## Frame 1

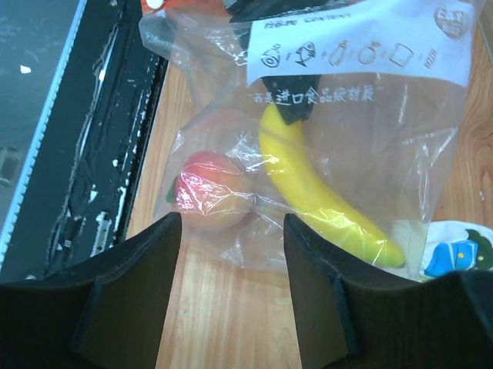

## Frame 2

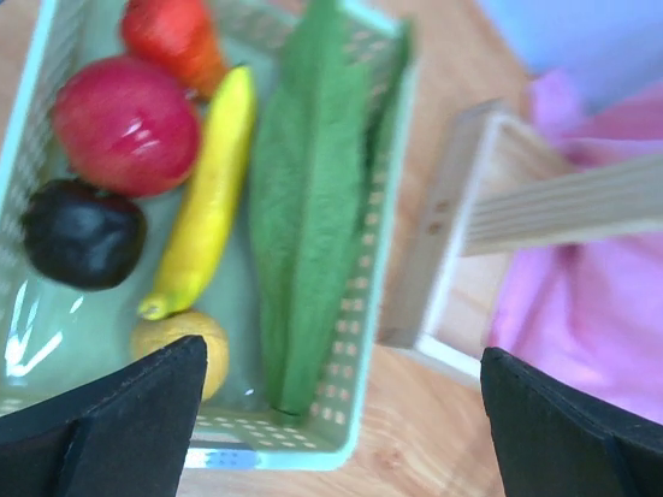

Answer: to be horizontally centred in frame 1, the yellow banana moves left.
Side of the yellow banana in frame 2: left.
